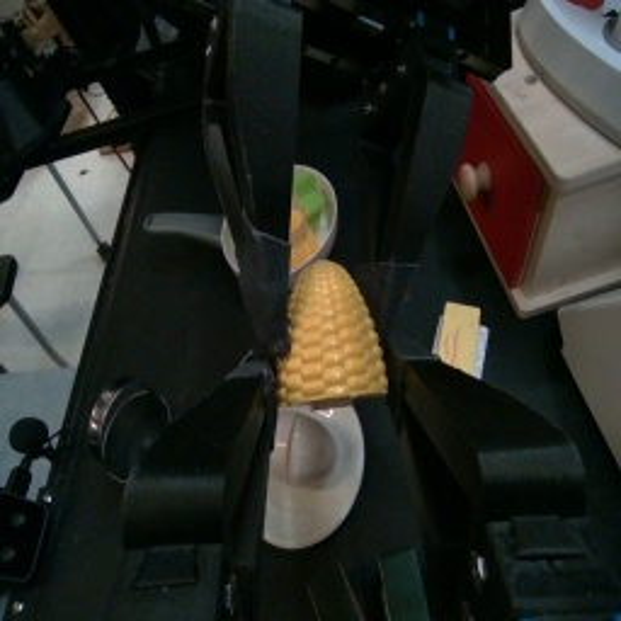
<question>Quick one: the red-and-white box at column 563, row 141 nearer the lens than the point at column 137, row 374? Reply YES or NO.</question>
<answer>YES</answer>
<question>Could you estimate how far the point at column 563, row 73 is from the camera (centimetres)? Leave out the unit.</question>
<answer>24.1</answer>
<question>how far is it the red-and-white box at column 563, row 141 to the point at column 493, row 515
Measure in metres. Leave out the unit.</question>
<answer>0.226</answer>
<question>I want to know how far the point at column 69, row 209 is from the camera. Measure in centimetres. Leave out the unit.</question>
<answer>178.1</answer>
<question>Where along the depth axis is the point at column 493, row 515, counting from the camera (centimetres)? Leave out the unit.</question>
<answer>7.1</answer>
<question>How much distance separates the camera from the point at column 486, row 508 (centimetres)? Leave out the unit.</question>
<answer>7.2</answer>
